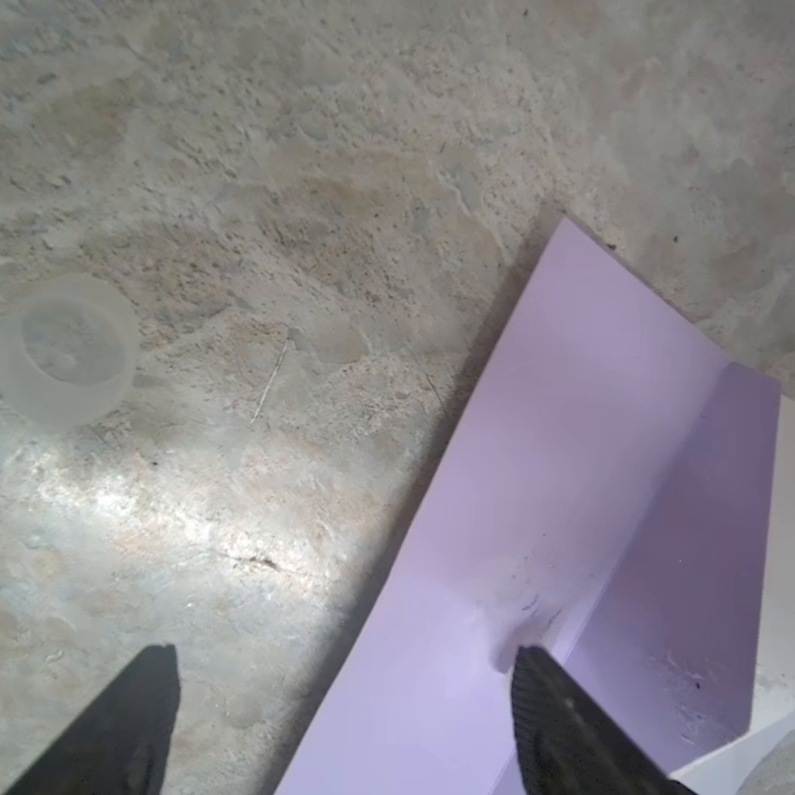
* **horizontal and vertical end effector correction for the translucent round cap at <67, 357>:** left by 6.5 centimetres / up by 3.8 centimetres
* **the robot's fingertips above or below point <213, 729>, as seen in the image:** above
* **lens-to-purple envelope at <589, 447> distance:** 18.7 centimetres
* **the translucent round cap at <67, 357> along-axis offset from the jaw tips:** 5.0 centimetres
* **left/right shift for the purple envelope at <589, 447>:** right by 9.2 centimetres
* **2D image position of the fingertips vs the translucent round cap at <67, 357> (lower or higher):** lower
